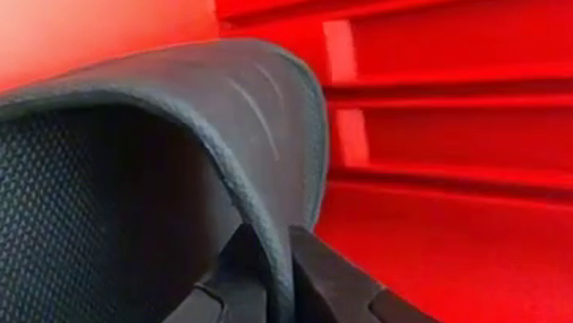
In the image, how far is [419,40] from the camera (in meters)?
0.147

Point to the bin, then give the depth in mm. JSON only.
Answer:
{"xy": [471, 59], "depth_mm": 140}

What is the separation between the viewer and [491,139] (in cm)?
14.4

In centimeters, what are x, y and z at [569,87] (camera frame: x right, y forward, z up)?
(6.6, 12.9, 1.8)

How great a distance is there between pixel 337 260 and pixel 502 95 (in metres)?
0.077

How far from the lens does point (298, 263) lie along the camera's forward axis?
0.281ft

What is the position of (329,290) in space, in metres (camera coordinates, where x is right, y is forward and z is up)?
(0.006, 0.075, -0.019)

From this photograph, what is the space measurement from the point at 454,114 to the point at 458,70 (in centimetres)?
1.2

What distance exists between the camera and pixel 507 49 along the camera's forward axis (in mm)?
135

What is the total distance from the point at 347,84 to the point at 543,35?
2.15 inches

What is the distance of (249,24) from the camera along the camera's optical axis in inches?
7.18

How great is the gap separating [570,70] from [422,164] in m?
0.046

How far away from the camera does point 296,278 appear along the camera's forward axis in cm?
8.3

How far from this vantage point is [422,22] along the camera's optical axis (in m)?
0.145

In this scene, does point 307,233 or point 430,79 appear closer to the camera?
point 307,233

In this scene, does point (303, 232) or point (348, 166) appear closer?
point (303, 232)

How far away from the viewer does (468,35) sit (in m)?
0.139
